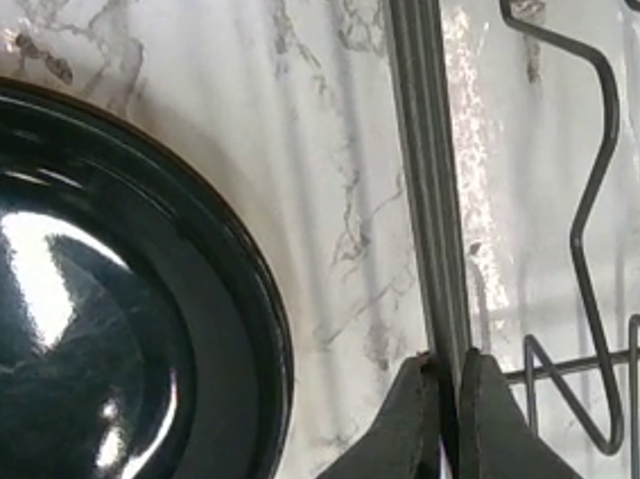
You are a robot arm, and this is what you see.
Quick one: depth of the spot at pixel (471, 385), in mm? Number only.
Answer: 123
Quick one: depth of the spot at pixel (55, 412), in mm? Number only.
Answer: 237
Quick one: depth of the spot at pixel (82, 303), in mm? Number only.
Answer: 229
